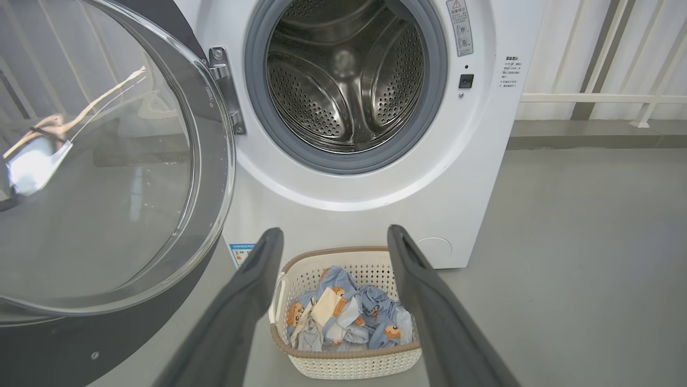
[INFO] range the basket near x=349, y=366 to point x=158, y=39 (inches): 19.5
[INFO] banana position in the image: banana not visible
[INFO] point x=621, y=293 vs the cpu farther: no cpu in view
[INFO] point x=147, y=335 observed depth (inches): 11.6
